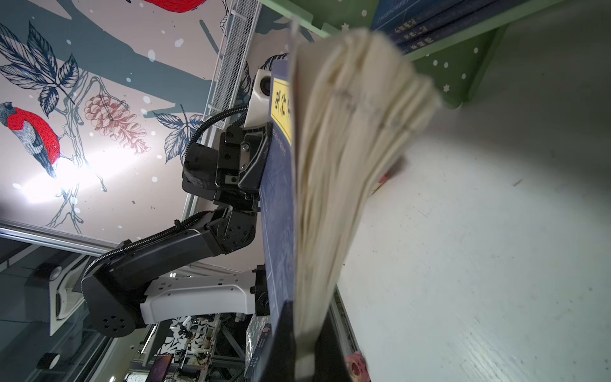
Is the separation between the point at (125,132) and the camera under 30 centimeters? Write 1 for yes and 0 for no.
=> 0
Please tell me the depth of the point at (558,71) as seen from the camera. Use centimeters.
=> 19.4 centimeters.
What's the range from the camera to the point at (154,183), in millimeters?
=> 647 millimeters.
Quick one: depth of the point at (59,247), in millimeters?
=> 634 millimeters.
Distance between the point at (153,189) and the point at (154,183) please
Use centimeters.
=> 1.8 centimeters.
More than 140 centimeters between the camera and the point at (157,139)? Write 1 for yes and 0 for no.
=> 0
